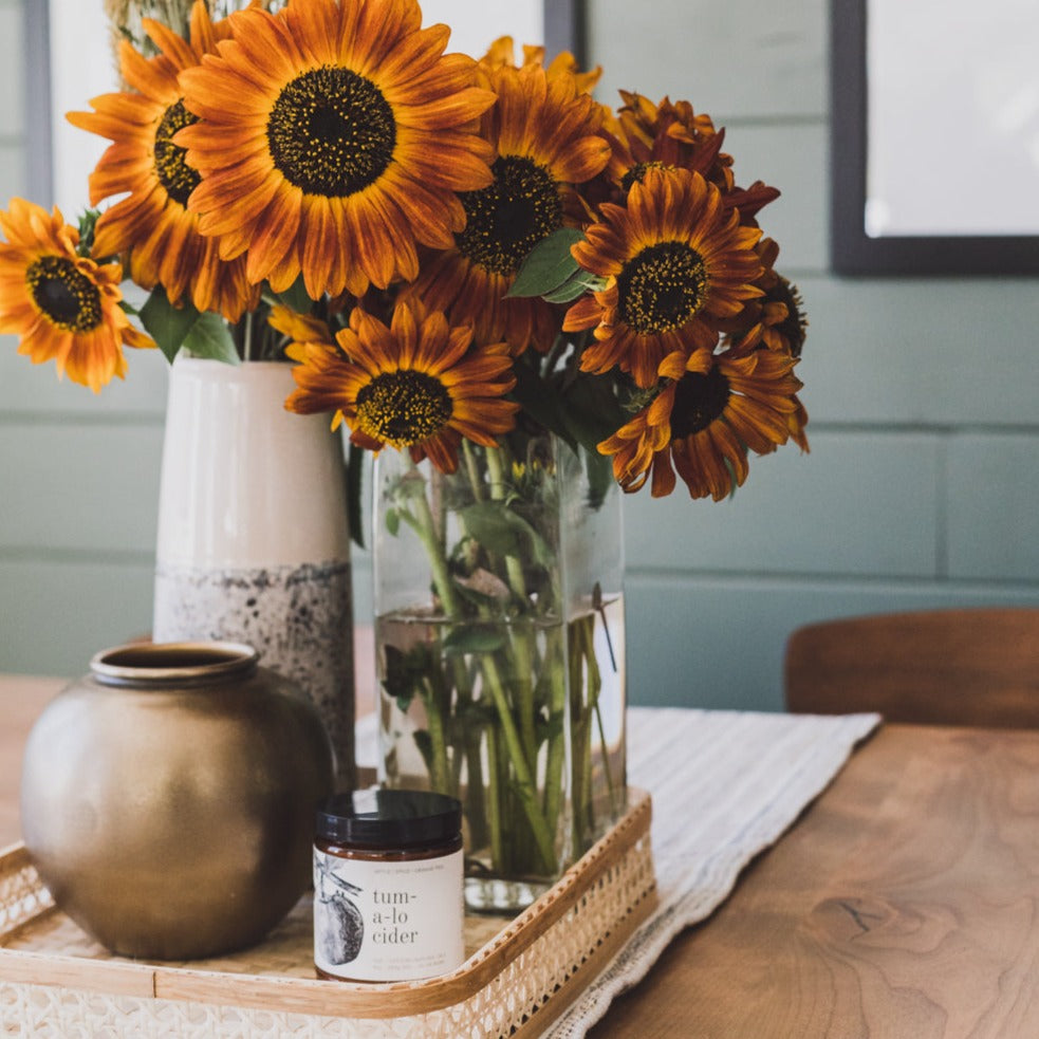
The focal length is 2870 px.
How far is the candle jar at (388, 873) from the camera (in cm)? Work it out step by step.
Endpoints: (388, 788), (388, 982)
Actual size ≈ 9.8 cm
Size in pixels = 982 - 788 = 194 px
Distance from the camera = focal length × actual size / size in pixels = 2870 × 9.8 / 194 = 145.0 cm
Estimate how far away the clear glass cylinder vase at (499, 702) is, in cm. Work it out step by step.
Endpoints: (487, 446), (502, 913)
Actual size ≈ 25.9 cm
Size in pixels = √((502 - 487)² + (913 - 446)²) = 467 px
Distance from the camera = focal length × actual size / size in pixels = 2870 × 25.9 / 467 = 159.2 cm
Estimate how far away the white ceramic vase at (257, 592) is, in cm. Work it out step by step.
Endpoints: (179, 358), (349, 785)
Actual size ≈ 26.8 cm
Size in pixels = √((349 - 179)² + (785 - 358)²) = 460 px
Distance from the camera = focal length × actual size / size in pixels = 2870 × 26.8 / 460 = 167.2 cm
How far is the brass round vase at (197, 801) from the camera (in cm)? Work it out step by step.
Endpoints: (177, 644), (177, 961)
Actual size ≈ 16.7 cm
Size in pixels = 961 - 644 = 317 px
Distance from the camera = focal length × actual size / size in pixels = 2870 × 16.7 / 317 = 151.2 cm
